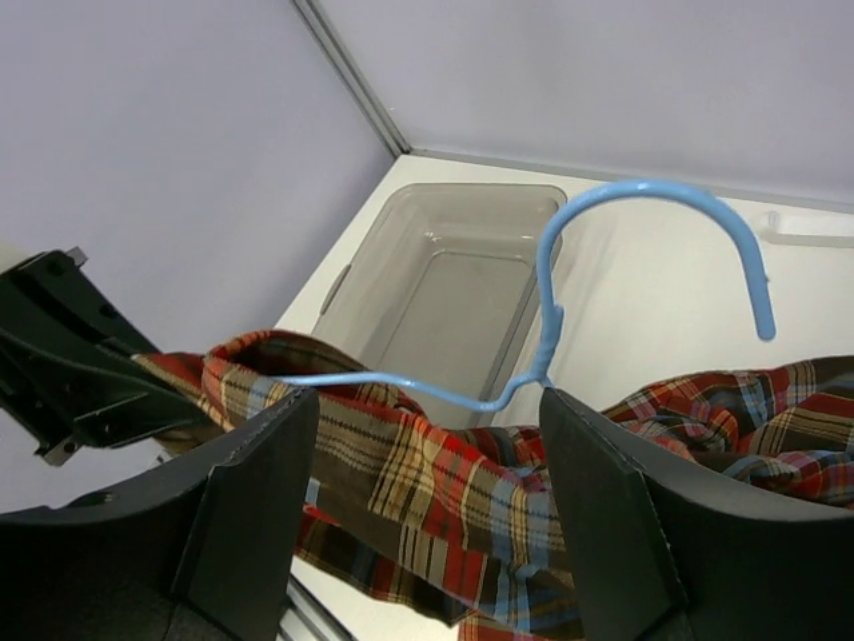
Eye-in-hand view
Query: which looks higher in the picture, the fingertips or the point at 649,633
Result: the fingertips
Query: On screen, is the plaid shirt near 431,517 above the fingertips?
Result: no
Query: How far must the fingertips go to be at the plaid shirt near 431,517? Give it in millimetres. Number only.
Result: 85
